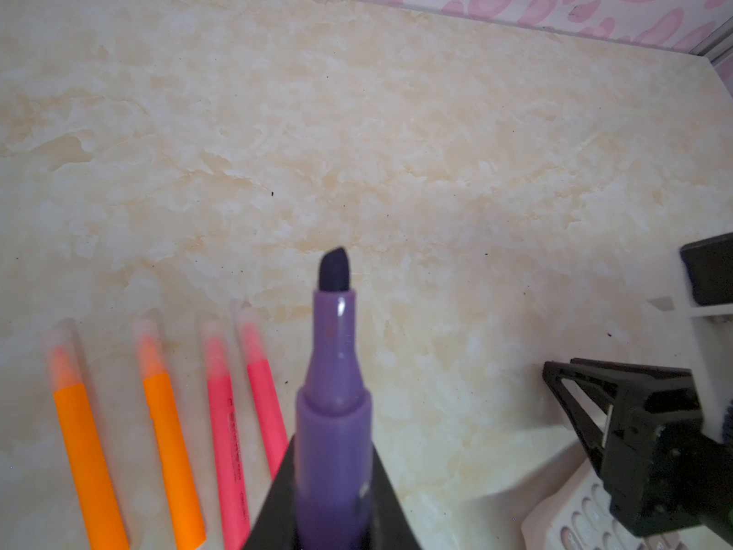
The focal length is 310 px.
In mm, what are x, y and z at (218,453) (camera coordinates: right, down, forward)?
(-90, 101, 177)

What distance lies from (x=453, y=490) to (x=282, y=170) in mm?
267

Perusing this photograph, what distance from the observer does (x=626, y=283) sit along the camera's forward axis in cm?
34.0

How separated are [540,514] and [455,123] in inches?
12.90

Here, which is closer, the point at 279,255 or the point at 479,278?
the point at 279,255

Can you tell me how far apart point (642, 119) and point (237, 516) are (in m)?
0.598

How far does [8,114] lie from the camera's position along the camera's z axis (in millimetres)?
208

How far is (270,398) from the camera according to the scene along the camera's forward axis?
19.6cm

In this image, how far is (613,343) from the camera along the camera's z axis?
0.310m

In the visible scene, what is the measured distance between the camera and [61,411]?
0.157 m

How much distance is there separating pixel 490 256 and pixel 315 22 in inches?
11.85

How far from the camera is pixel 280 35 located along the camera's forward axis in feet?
1.036

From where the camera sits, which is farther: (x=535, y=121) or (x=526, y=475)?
(x=535, y=121)

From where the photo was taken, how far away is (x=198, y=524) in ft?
0.537

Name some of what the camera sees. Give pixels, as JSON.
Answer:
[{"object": "purple pen", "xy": [331, 381]}, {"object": "clear pen cap", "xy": [62, 343]}]

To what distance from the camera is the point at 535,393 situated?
269mm

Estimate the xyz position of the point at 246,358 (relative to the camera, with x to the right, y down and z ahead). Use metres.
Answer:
(-0.085, 0.054, 0.207)
